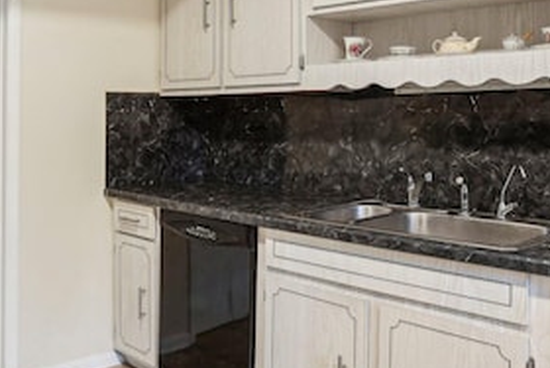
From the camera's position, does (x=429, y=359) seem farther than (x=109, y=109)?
No

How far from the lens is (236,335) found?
2.73m

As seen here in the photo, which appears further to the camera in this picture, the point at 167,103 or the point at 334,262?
the point at 167,103

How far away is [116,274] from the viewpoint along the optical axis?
3386mm

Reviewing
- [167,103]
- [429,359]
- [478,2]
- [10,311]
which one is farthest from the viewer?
[167,103]

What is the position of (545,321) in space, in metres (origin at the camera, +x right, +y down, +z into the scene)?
(0.70, 0.35, 1.90)

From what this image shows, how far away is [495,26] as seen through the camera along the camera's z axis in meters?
2.60

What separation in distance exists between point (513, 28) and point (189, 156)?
5.98ft

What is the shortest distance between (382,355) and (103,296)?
1.68m

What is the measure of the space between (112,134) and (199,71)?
1.85 feet

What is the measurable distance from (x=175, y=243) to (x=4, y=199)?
2.76 ft

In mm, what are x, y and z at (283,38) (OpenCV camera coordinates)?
(32, -633, 2843)

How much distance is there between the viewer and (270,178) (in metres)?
3.49

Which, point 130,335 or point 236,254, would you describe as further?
point 130,335

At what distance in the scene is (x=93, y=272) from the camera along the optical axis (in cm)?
334

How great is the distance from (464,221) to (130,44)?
72.6 inches

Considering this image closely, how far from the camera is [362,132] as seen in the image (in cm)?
308

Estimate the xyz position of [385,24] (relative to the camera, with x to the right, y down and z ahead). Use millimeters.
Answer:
(473, -698, 2913)

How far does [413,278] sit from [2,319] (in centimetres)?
196

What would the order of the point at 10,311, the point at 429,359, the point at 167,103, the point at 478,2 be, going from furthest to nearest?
1. the point at 167,103
2. the point at 10,311
3. the point at 478,2
4. the point at 429,359

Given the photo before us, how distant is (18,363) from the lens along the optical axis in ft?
10.1

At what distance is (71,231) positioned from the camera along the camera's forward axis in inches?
127

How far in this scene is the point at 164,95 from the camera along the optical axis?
11.5ft
